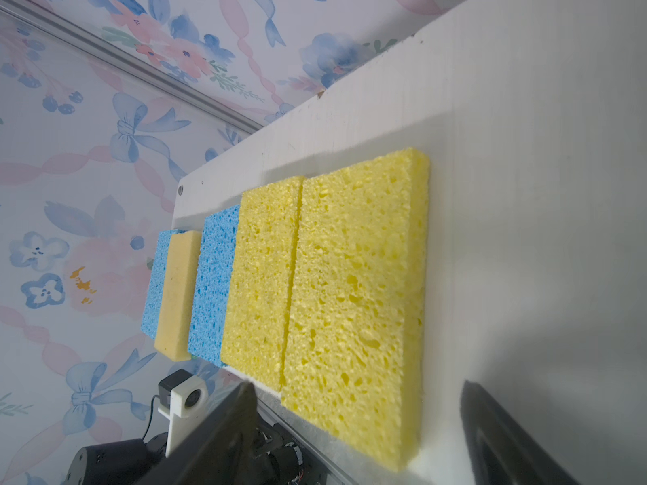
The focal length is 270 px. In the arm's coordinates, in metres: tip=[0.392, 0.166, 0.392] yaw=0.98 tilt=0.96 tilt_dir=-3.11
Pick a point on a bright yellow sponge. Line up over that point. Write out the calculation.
Bright yellow sponge: pixel (172, 336)
Where the gripper would land: (389, 389)
Error right in the image: about -0.245 m
Error up in the image: about 0.010 m
Image right, in the arm's axes = (cos(yaw), sin(yaw)) = (cos(0.98), sin(0.98)) = (0.557, 0.830)
Image up, in the arm's axes = (-sin(yaw), cos(yaw)) = (-0.830, 0.557)
Move = error right * image right + error up * image up = -0.245 * (0.557, 0.830) + 0.010 * (-0.830, 0.557) = (-0.145, -0.198) m
Goal = tip + move = (0.392, 0.166) + (-0.145, -0.198) = (0.247, -0.032) m
Length of the move = sqrt((-0.145)^2 + (-0.198)^2) = 0.245 m
Lined up before moving (within 0.02 m)? 0.245 >= 0.02, so no
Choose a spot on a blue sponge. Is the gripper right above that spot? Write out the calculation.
Blue sponge: pixel (218, 241)
Where the gripper would land: (389, 389)
Error right in the image: about -0.178 m
Error up in the image: about 0.086 m
Image right, in the arm's axes = (cos(yaw), sin(yaw)) = (cos(0.98), sin(0.98)) = (0.557, 0.830)
Image up, in the arm's axes = (-sin(yaw), cos(yaw)) = (-0.830, 0.557)
Move = error right * image right + error up * image up = -0.178 * (0.557, 0.830) + 0.086 * (-0.830, 0.557) = (-0.171, -0.100) m
Goal = tip + move = (0.392, 0.166) + (-0.171, -0.100) = (0.221, 0.066) m
Length of the move = sqrt((-0.171)^2 + (-0.100)^2) = 0.198 m
Lined up (within 0.02 m)? 0.198 >= 0.02, so no
